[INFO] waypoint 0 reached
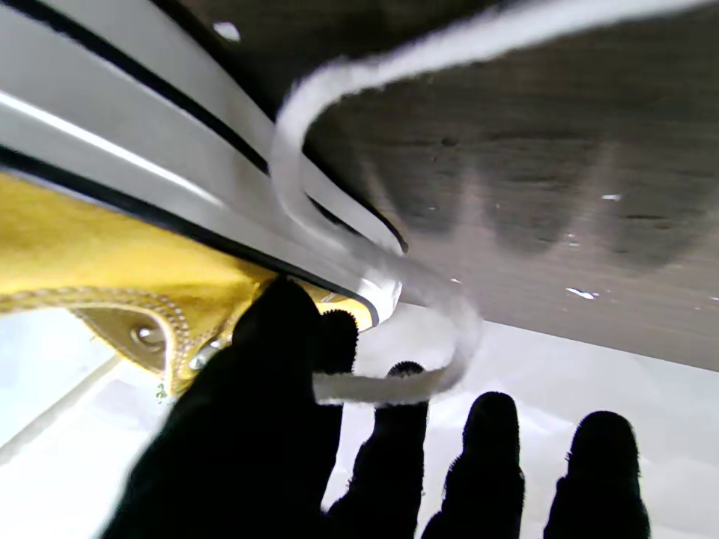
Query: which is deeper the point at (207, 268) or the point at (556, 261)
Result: The point at (556, 261)
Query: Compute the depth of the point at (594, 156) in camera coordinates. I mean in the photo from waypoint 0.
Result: Roughly 7.5 cm
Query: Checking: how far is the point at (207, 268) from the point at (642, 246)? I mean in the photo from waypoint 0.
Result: Roughly 11.8 cm
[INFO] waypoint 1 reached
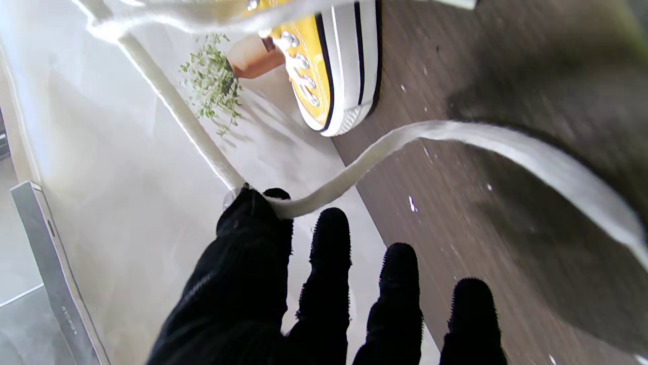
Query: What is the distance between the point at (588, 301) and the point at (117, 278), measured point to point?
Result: Roughly 63.0 cm
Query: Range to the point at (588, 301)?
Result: Roughly 9.3 cm
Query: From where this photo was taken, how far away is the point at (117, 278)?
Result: Roughly 51.0 cm
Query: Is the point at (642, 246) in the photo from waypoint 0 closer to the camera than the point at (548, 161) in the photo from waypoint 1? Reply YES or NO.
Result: NO
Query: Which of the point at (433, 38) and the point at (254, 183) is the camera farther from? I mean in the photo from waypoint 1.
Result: The point at (254, 183)
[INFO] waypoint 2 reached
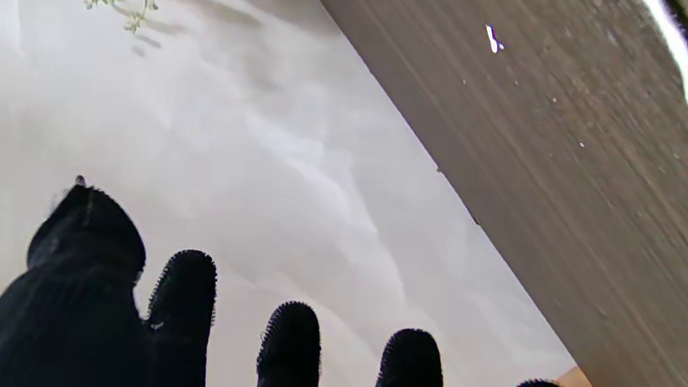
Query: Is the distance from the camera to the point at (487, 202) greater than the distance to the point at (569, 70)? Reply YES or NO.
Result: YES
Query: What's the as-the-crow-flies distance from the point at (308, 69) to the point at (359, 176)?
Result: Roughly 12.1 cm
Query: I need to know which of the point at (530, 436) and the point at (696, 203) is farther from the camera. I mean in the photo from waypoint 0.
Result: The point at (530, 436)
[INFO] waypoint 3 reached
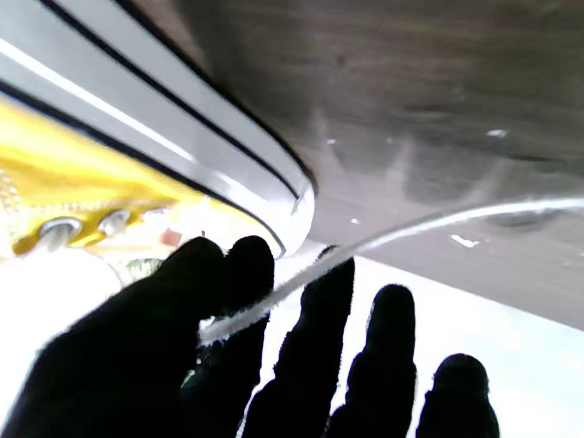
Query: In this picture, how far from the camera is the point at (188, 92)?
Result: Roughly 9.2 cm
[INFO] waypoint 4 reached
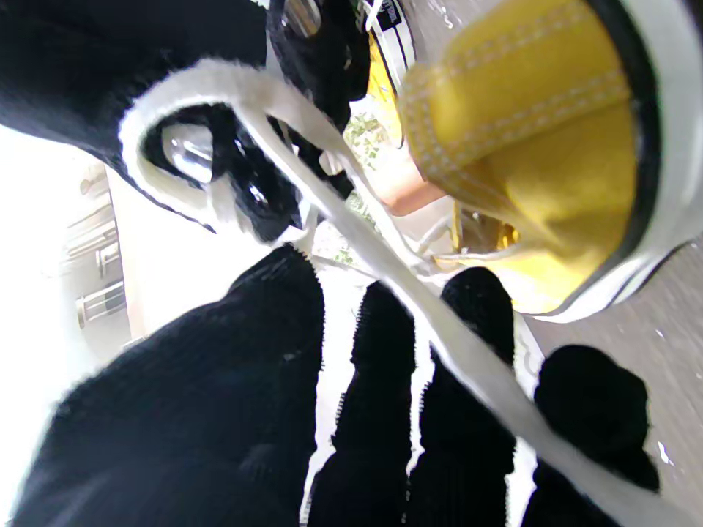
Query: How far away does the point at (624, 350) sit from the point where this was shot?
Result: Roughly 19.8 cm
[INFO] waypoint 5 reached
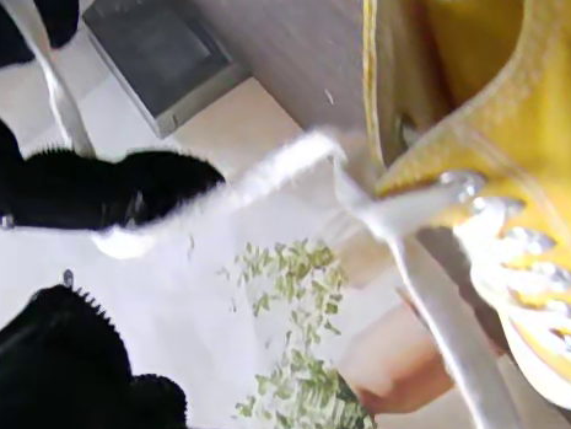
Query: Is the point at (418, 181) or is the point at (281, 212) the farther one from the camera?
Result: The point at (281, 212)
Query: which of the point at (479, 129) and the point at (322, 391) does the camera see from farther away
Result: The point at (322, 391)
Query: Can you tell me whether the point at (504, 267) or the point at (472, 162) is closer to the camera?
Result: The point at (472, 162)
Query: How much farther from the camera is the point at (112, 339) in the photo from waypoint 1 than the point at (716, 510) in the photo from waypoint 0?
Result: 13.7 cm
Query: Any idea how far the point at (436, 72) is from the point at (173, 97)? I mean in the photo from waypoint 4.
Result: Roughly 5.9 cm
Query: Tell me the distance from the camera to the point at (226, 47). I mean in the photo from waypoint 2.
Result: Roughly 51.2 cm
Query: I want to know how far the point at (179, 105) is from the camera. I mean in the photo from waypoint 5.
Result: Roughly 71.6 cm
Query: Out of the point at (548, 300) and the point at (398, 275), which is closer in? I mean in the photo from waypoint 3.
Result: The point at (548, 300)
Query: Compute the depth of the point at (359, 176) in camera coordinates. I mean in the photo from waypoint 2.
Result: Roughly 52.0 cm
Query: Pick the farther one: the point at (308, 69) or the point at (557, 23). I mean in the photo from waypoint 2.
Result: The point at (308, 69)
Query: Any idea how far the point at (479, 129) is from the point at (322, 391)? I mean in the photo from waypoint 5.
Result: Roughly 42.6 cm
